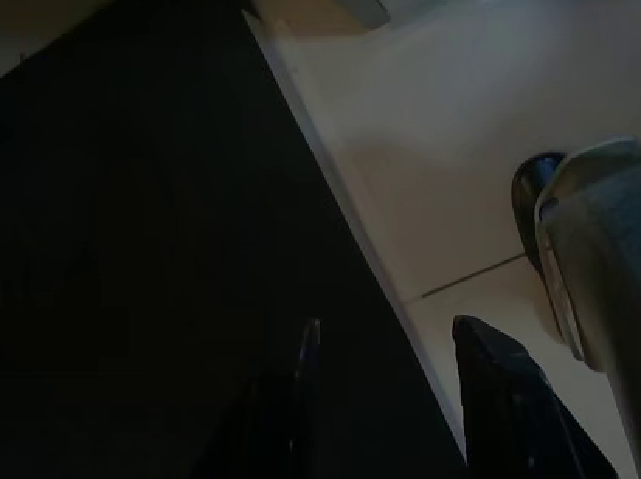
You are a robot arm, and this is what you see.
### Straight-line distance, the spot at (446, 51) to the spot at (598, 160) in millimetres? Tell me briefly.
351 mm or so.

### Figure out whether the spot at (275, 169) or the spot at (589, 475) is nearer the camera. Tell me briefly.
The spot at (589, 475), I think.

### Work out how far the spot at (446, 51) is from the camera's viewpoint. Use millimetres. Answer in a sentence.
It's 562 mm away.

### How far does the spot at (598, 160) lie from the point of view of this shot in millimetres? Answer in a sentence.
It's roughly 238 mm from the lens.

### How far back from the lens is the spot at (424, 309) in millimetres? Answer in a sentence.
That's 604 mm.

